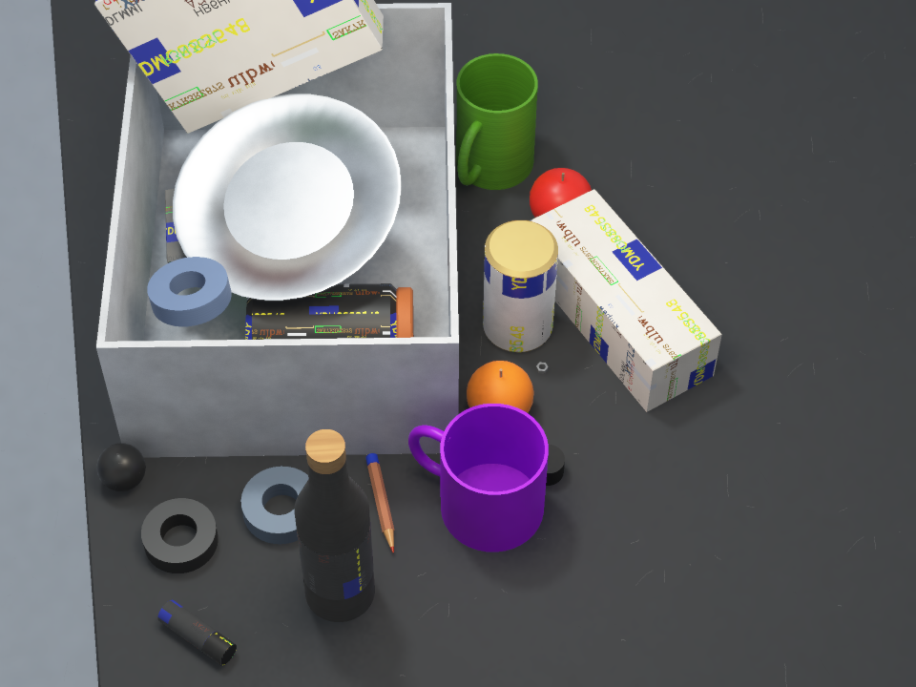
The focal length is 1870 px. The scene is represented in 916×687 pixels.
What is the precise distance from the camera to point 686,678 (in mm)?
1558

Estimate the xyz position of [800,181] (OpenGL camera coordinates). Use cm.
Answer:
(34.4, 16.2, -187.6)

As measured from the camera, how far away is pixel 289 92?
1869 mm

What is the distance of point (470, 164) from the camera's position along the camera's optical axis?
1.851 meters

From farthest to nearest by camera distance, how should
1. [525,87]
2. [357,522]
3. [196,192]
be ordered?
[525,87] > [196,192] > [357,522]

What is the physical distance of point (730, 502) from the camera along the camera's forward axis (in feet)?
5.438

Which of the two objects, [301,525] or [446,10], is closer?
[301,525]

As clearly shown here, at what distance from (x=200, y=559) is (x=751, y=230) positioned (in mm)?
634

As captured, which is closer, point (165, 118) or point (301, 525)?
point (301, 525)

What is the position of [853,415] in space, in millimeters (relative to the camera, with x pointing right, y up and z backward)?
(362, -66, -1712)

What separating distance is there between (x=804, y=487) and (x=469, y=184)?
1.458 feet

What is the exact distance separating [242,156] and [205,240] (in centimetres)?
9.2

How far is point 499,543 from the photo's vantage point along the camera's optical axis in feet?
5.301

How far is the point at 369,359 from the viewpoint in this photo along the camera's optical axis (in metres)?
1.565

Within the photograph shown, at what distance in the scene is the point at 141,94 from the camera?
5.791ft

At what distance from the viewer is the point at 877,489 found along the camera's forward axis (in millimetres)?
1665

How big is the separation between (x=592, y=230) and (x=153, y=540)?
19.56 inches
